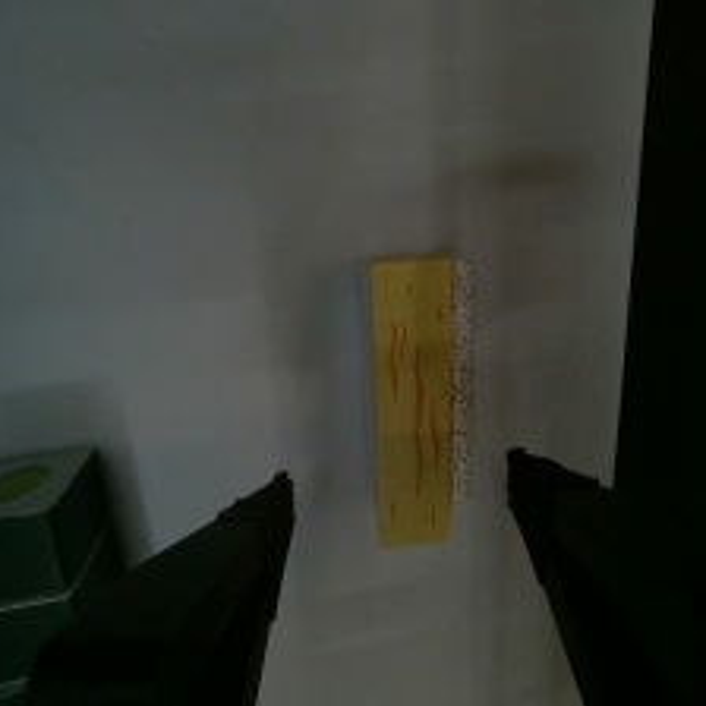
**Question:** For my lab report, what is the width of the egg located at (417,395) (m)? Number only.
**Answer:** 0.026

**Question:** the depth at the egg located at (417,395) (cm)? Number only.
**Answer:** 16.4

